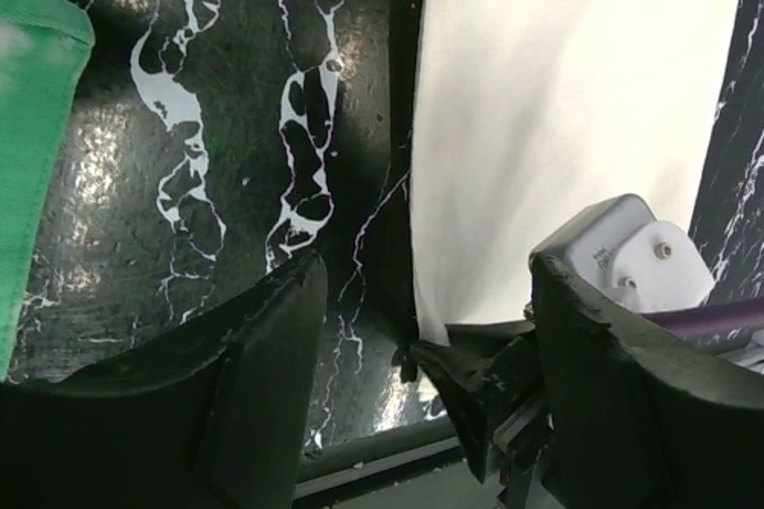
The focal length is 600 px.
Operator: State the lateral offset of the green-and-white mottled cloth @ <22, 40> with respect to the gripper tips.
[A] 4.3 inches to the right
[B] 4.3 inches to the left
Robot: [B] 4.3 inches to the left
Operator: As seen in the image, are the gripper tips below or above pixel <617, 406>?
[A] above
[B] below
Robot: [A] above
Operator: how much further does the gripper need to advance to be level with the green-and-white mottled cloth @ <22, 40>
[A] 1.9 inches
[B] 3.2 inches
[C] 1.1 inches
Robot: [A] 1.9 inches
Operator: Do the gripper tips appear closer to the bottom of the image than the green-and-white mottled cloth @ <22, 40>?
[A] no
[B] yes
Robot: [B] yes
